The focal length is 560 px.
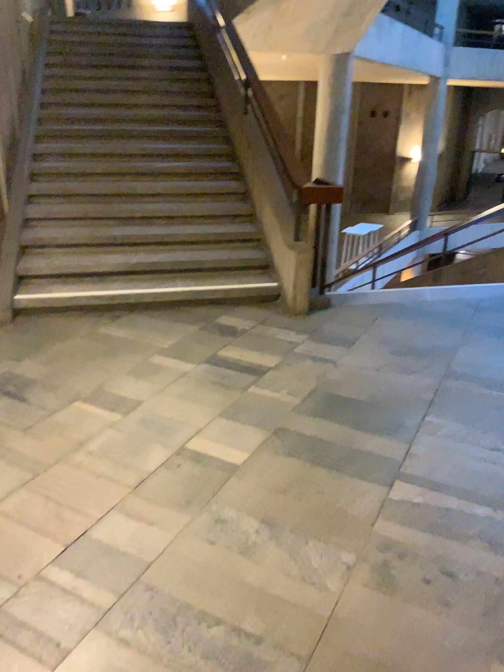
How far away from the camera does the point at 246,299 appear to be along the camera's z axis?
171 inches

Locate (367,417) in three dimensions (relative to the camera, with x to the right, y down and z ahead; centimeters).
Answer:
(59, 45, 282)

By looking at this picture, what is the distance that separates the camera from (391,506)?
2.18 meters

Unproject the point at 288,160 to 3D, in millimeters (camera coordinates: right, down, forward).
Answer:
(291, -1298, 4312)

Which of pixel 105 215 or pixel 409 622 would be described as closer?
pixel 409 622

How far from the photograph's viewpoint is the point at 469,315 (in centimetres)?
414

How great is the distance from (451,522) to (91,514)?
1347 millimetres

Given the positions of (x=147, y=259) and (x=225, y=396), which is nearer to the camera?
(x=225, y=396)

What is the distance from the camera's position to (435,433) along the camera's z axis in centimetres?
267

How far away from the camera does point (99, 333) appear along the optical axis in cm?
372

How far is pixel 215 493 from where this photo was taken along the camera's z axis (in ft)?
7.33

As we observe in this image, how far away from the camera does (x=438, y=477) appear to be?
2342 millimetres

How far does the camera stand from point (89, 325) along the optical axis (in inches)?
151

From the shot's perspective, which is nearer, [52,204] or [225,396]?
[225,396]

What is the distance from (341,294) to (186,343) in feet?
5.05

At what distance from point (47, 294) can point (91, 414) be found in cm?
161

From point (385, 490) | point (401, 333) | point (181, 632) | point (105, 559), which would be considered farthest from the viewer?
point (401, 333)

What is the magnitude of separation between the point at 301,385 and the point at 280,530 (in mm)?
1176

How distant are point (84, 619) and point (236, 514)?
0.65 metres

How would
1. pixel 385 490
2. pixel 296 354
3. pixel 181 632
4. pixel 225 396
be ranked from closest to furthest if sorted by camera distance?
1. pixel 181 632
2. pixel 385 490
3. pixel 225 396
4. pixel 296 354

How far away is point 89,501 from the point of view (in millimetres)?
2164

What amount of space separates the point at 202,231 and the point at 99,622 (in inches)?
141

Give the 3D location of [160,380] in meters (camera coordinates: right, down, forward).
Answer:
(-0.51, 0.29, 3.13)
